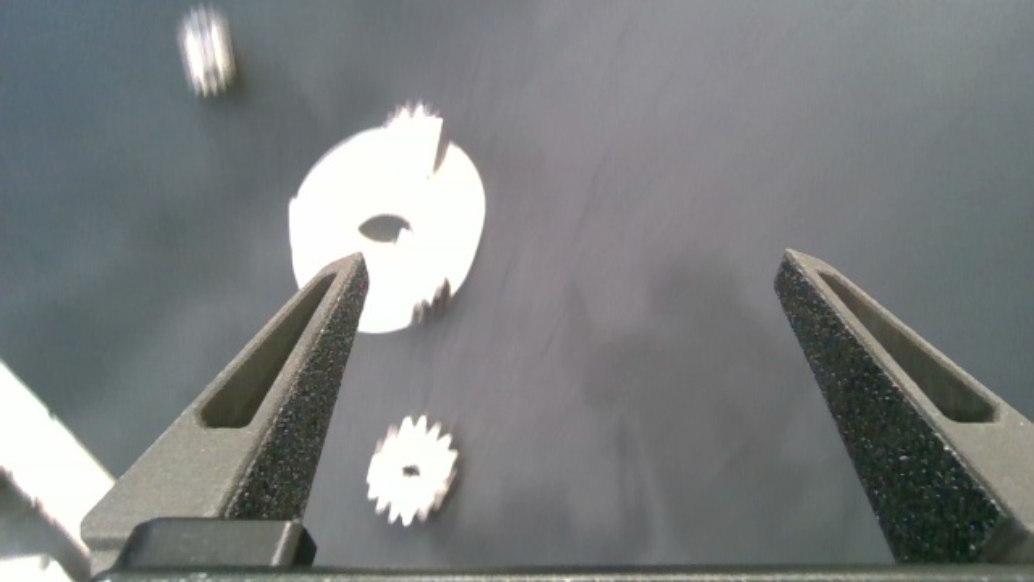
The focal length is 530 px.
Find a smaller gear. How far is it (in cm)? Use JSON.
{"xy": [411, 474], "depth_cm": 30.2}
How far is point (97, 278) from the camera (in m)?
0.370
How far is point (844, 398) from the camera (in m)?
0.098
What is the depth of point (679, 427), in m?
0.327
